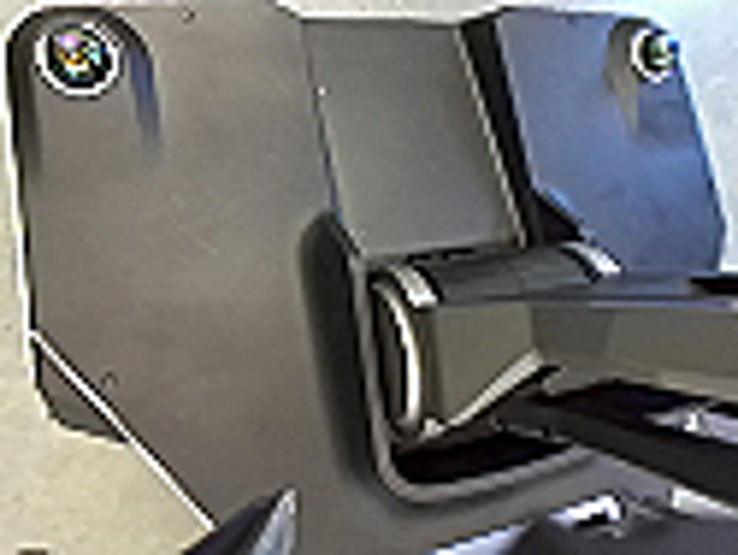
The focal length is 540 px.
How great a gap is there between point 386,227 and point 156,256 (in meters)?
0.194

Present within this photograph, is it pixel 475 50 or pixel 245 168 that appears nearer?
pixel 245 168

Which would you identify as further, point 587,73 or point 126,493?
point 126,493

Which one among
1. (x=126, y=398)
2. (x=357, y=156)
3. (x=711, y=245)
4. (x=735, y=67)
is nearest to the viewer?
(x=126, y=398)

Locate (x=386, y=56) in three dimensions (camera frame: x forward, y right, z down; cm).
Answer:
(52.8, 1.7, -21.9)

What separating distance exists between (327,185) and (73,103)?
19.2 centimetres

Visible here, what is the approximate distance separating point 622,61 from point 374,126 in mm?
278

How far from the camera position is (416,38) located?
546mm

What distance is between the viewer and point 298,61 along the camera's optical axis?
1.461 ft

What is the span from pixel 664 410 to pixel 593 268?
5.36 inches

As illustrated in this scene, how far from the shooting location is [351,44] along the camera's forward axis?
1.703 ft

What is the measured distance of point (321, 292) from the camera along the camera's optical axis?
1.342ft

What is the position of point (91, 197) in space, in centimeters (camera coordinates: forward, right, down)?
(38.1, -19.8, -5.7)

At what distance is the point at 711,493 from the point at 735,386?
0.192 feet

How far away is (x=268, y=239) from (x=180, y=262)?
67 mm

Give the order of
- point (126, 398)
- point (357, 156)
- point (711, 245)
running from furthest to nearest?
1. point (711, 245)
2. point (357, 156)
3. point (126, 398)

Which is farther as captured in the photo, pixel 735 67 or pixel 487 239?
pixel 735 67

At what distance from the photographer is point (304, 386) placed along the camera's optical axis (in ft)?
1.299

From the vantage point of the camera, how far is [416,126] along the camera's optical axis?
20.24 inches

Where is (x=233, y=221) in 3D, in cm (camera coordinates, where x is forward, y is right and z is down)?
(40.6, -10.3, -4.3)

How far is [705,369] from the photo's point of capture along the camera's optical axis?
0.654ft

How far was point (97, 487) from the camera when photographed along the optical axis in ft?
2.106

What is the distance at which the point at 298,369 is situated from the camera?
397 millimetres
